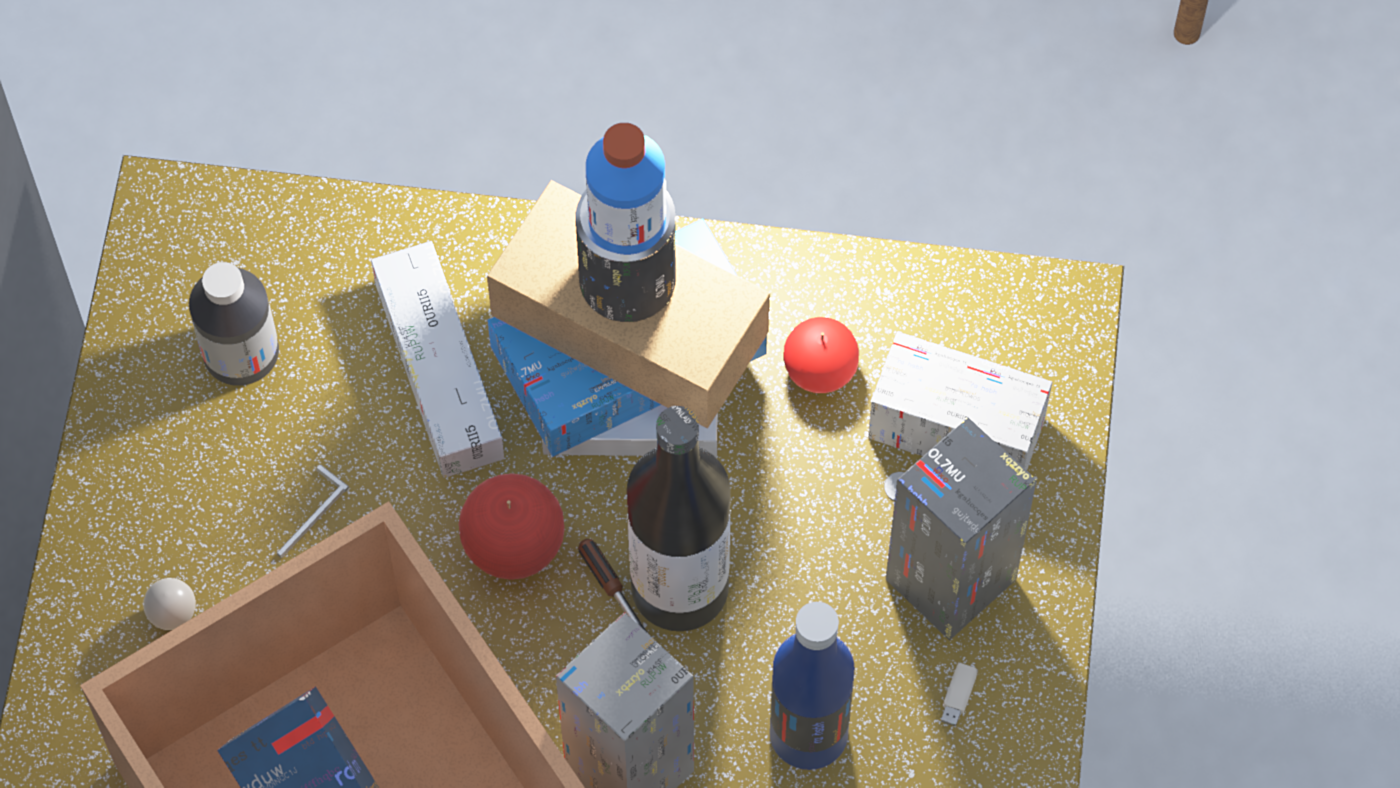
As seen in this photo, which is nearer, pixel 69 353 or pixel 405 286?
pixel 405 286

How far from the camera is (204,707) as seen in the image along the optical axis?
9.244 ft

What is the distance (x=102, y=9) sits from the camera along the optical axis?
385.6 cm

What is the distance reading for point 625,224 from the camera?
268.0 centimetres

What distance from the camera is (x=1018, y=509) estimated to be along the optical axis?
2.743m

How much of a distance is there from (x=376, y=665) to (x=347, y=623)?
4.1cm

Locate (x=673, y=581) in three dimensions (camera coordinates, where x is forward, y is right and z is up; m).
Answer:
(2.786, -0.020, -0.140)

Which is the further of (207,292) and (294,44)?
(294,44)

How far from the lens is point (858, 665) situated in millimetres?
2867

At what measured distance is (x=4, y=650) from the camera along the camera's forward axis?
3.225 meters

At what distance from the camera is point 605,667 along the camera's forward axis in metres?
2.648

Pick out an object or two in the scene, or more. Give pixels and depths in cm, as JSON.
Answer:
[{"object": "bottle", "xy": [233, 325], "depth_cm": 288.3}]

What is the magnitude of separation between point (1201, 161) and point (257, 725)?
4.804ft

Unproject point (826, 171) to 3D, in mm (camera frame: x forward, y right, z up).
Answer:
(3775, 128, 225)

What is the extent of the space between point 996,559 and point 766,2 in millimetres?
1192

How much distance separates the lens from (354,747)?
9.304 ft

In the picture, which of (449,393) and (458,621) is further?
(449,393)

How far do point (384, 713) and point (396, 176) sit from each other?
3.405 feet
